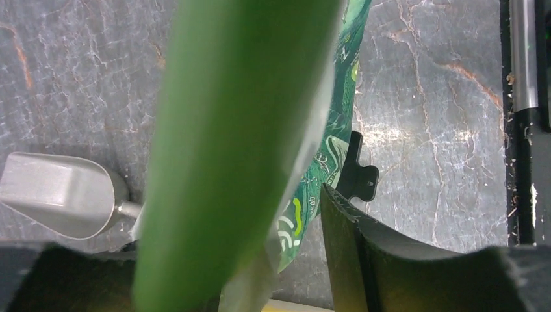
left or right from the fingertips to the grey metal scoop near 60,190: Left
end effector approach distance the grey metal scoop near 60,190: 88 mm
